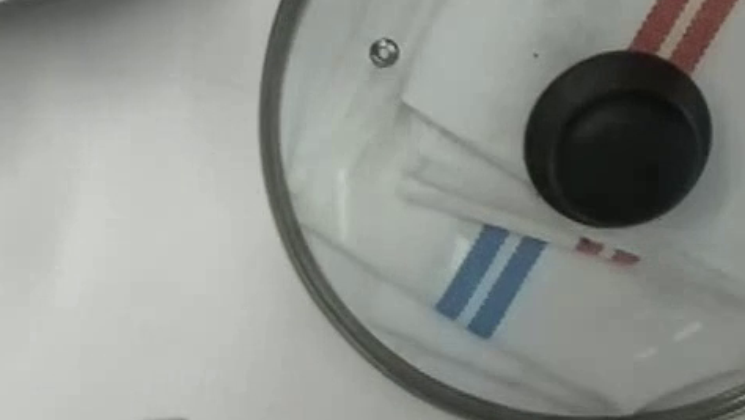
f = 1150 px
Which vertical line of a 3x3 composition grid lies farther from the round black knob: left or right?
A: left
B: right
A: left

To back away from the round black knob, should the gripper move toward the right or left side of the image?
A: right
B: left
B: left

